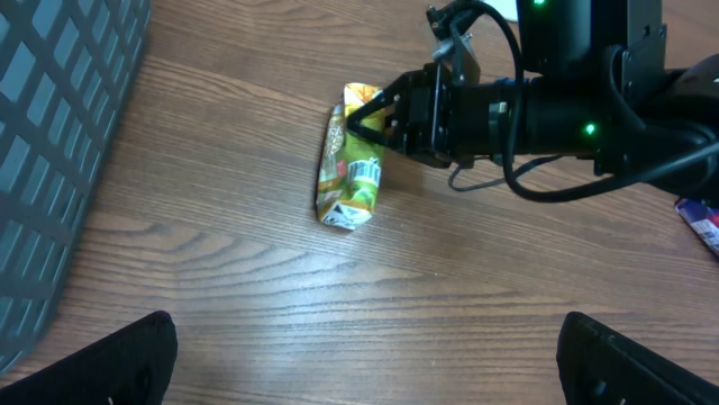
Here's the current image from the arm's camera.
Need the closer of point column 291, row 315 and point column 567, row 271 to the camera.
point column 291, row 315

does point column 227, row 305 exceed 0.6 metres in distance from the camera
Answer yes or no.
no

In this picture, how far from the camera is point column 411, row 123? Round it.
0.28 metres

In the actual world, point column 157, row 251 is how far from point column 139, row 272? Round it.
0.02 metres

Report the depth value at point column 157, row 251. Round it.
0.31 metres

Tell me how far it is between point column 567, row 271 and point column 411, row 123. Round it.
0.28 metres

